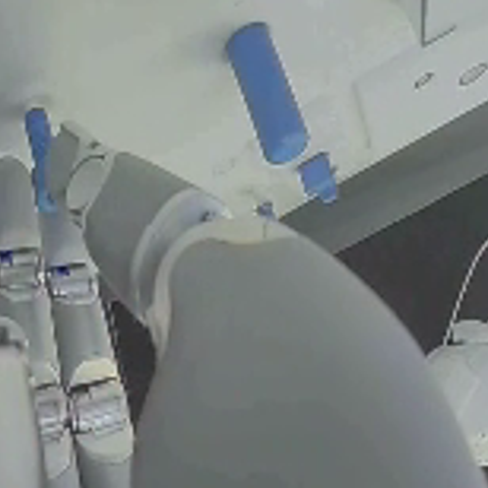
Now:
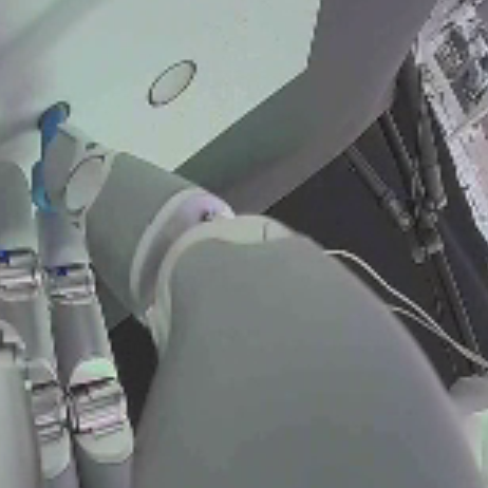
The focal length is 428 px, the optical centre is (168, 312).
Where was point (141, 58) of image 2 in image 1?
[464, 57]
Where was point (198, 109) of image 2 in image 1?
[469, 91]
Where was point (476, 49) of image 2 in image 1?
out of view
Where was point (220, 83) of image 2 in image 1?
[485, 78]
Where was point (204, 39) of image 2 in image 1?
out of view
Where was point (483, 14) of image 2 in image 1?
out of view
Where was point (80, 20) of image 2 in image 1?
[456, 35]
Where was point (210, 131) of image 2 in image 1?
[466, 107]
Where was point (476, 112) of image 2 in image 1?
out of view
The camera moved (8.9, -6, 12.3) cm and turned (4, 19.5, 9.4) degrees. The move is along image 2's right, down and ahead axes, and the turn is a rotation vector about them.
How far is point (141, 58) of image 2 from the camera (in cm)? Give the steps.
Match in image 1: (464, 57)
Lens distortion: too large to triangulate
Estimated depth ≈ 13.7 cm
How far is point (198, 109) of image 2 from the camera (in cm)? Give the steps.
Match in image 1: (469, 91)
Lens distortion: too large to triangulate
Estimated depth ≈ 20.3 cm
